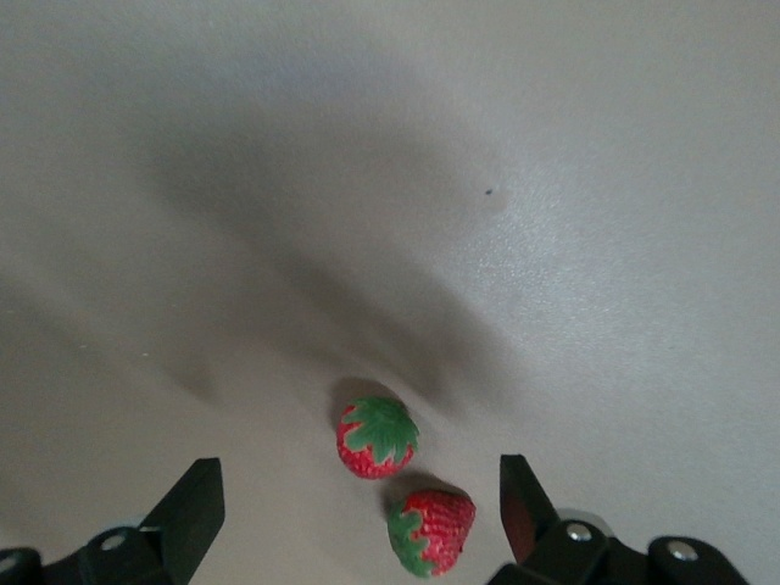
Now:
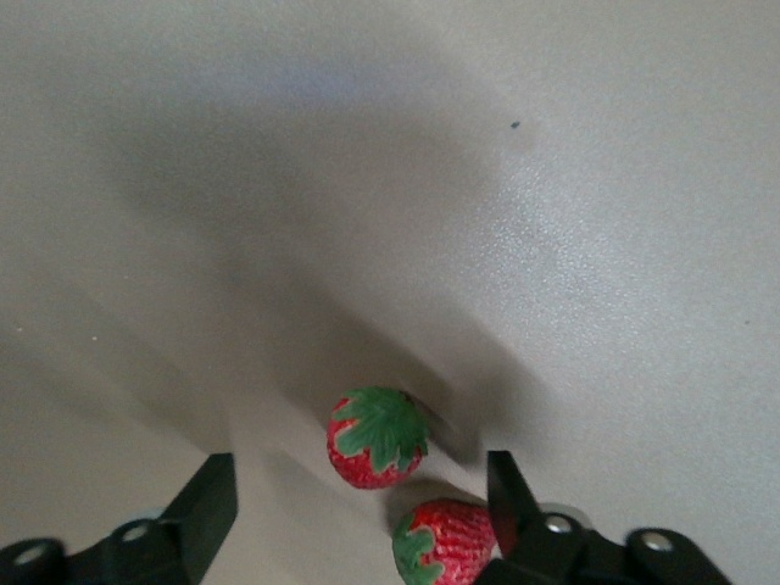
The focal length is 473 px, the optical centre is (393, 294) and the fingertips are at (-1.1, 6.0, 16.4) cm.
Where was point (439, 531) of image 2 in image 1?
[426, 513]
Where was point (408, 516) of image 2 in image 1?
[401, 501]
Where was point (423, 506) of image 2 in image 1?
[413, 494]
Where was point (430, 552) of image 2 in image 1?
[419, 530]
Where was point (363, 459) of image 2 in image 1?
[366, 454]
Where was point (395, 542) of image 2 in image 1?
[390, 522]
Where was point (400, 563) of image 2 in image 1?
[393, 539]
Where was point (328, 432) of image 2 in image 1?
[337, 431]
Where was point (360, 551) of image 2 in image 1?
[360, 529]
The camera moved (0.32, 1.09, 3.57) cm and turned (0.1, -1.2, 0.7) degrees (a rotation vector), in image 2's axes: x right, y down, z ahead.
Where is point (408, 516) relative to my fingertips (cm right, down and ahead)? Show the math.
In image 1: (401, 501)
Lens distortion: small
Corrected for the turn = (401, 501) rotated by (-0.1, 1.2, -0.7) degrees = (413, 502)
Disparity in y = 502 - 516 = -14 px
Pixels from centre = 502 - 294 = 208 px
Depth = (focal length * move down - pixels from centre * move ahead) / disparity = (473 * 1.09 - 208 * 3.57) / (-14) = (515.57 - 742.56) / (-14) = -226.99 / (-14) = 16.2 cm
Right of the camera = (x - centre x) * depth / focal length = (408 - 393) * 16.2 / 473 = 0.5 cm
Down from the camera = (y - centre y) * depth / focal length = (516 - 294) * 16.2 / 473 = 7.6 cm
Offset = (right, down, depth) - fingertips = (0.5, 7.6, 16.2) - (-1.1, 6.0, 16.4) = (1.6, 1.6, -0.2) cm
Between the fingers? maybe
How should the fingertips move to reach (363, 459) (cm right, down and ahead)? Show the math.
In image 1: (366, 454)
Lens distortion: small
Corrected for the turn = (366, 454) rotated by (-0.1, 1.2, -0.7) degrees = (378, 455)
Disparity in x = 378 - 363 = 15 px
Pixels from centre = 378 - 393 = -15 px
Depth = (focal length * move right - pixels from centre * move ahead) / disparity = (473 * 0.32 - (-15) * 3.57) / 15 = (151.36 - (-53.55)) / 15 = 204.91 / 15 = 13.7 cm
Right of the camera = (x - centre x) * depth / focal length = (363 - 393) * 13.7 / 473 = -0.9 cm
Down from the camera = (y - centre y) * depth / focal length = (459 - 294) * 13.7 / 473 = 4.8 cm
Offset = (right, down, depth) - fingertips = (-0.9, 4.8, 13.7) - (-1.1, 6.0, 16.4) = (0.2, -1.2, -2.7) cm
Between the fingers? maybe
